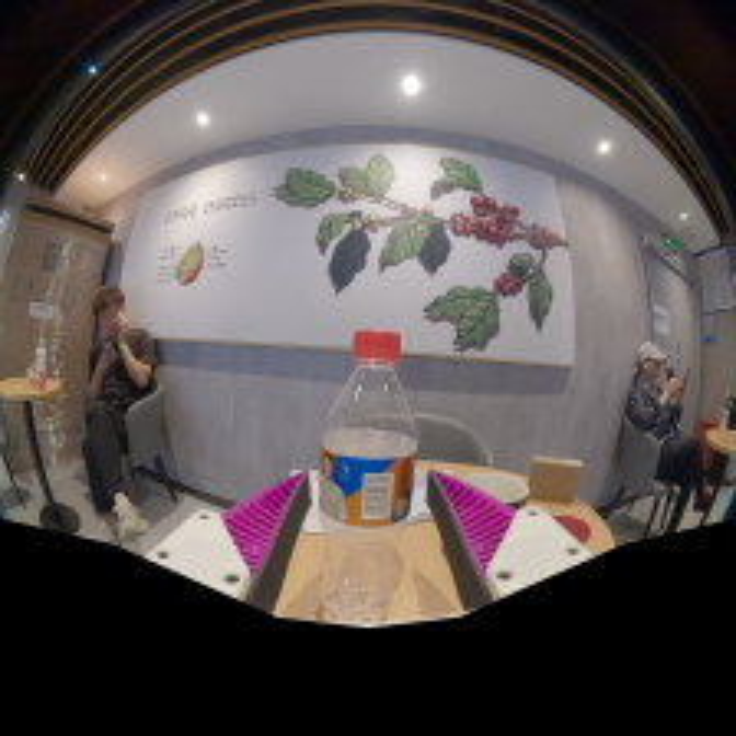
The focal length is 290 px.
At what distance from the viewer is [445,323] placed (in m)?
1.31

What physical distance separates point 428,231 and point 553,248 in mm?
729

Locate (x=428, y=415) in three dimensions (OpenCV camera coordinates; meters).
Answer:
(0.271, 0.219, 1.258)

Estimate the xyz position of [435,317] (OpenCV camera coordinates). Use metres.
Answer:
(0.315, -0.233, 1.312)

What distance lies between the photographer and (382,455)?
162mm

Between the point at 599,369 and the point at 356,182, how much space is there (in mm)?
1737

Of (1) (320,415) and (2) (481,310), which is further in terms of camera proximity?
(1) (320,415)

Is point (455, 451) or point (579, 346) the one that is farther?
point (579, 346)

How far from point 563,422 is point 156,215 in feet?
9.85

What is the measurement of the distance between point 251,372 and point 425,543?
4.353 ft

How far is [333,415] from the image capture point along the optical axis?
178 millimetres

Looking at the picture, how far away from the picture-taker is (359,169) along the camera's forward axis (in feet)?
4.30

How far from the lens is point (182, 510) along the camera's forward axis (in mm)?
1307

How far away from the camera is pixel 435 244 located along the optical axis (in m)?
1.30

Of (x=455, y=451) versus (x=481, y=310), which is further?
(x=481, y=310)

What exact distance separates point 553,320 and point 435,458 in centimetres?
94.2

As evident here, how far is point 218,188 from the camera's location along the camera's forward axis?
1.38 meters

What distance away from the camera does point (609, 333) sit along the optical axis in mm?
1253

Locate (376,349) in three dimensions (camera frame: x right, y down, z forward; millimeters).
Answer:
(5, -11, 182)

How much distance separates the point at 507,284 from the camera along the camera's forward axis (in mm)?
1277

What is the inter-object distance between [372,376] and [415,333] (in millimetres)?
1172
